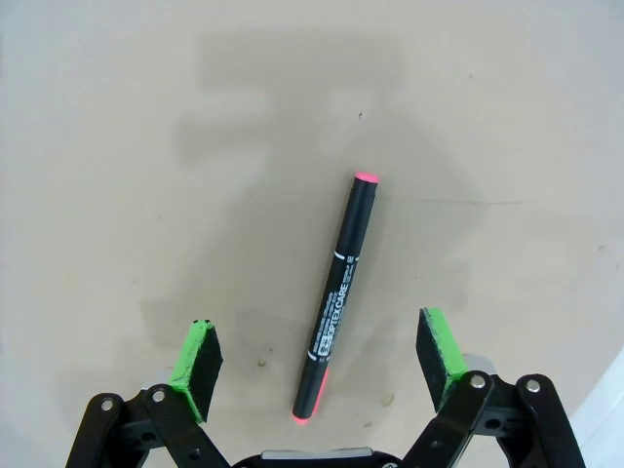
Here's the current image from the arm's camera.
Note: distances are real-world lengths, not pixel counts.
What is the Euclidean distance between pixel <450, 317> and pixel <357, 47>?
roughly 133 mm

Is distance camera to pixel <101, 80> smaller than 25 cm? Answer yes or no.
Yes

